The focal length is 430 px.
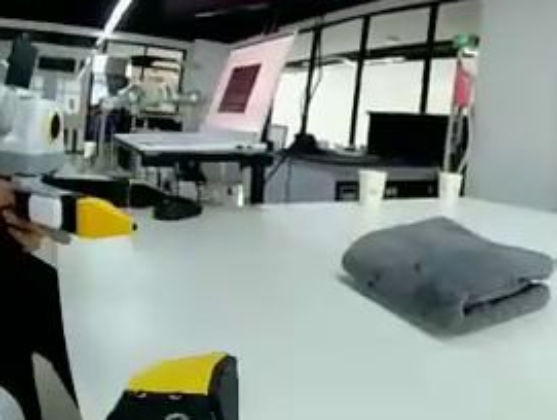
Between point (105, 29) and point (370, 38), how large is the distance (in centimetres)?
412.3

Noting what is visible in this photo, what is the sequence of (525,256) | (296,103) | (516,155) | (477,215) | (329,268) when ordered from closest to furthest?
(525,256) < (329,268) < (477,215) < (516,155) < (296,103)

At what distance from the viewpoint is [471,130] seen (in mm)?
2814

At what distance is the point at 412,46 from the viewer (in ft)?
13.622

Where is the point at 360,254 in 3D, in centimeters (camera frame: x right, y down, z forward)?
(9.0, 4.9, 47.4)

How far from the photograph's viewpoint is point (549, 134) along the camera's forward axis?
232.3cm

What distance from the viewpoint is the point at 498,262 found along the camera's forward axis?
0.364m

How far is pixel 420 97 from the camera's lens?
407.0cm

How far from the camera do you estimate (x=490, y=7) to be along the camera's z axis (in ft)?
8.626

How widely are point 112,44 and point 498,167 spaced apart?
18.686ft

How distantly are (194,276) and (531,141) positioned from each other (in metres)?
2.639

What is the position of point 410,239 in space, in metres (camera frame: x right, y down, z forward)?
(0.146, 0.034, 0.470)

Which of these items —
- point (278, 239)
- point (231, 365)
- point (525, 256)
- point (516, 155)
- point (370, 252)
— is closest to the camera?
point (231, 365)

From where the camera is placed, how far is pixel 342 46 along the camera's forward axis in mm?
5117

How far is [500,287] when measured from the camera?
356 mm

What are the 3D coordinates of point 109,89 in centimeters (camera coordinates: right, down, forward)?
(-251.4, -154.7, 571.0)

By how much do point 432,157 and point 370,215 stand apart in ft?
8.171

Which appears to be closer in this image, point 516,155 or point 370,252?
point 370,252

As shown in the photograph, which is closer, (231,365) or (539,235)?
(231,365)

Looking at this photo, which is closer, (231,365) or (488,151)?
(231,365)

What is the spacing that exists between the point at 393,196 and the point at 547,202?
1029 millimetres

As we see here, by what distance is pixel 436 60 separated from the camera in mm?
3877

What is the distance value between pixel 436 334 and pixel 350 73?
4.984 meters
